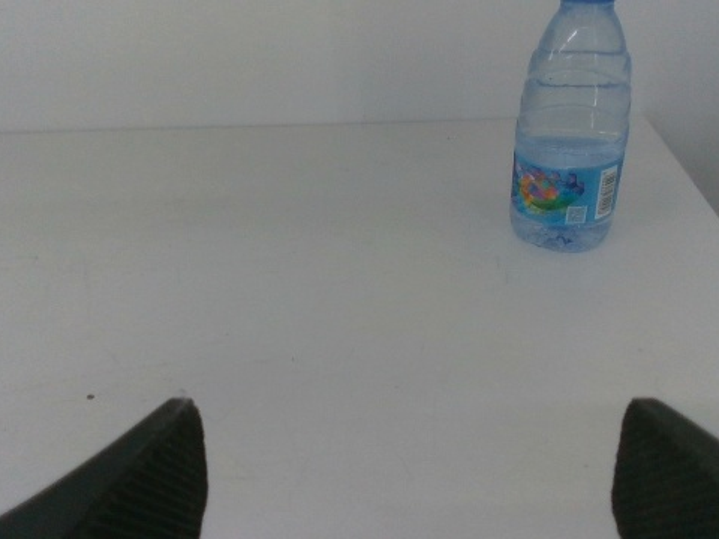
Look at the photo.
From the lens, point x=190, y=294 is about 41.8 centimetres away.
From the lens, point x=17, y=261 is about 45.6 centimetres away.
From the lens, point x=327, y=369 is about 36.0 centimetres away.
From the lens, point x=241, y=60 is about 59.5 centimetres away.
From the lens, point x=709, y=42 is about 56.2 centimetres away.
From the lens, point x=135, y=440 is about 9.9 centimetres away.
